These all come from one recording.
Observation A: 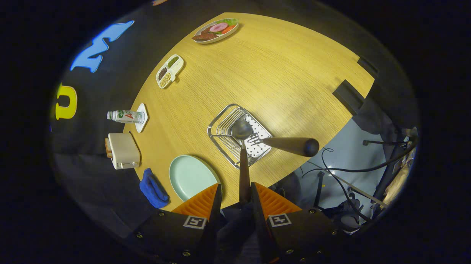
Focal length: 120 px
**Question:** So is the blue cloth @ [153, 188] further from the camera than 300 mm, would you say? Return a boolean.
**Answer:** True

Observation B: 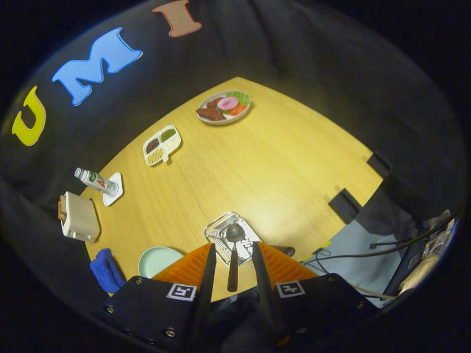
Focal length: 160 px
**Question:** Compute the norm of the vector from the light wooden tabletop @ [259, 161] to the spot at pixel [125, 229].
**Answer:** ~498 mm.

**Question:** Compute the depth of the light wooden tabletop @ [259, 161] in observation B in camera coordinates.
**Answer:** ~431 mm.

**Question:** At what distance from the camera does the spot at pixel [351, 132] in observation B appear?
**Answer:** ~403 mm.

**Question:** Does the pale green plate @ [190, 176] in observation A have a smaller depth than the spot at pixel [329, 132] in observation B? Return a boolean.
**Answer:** True

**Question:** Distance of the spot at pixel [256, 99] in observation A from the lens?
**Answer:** ~283 mm.

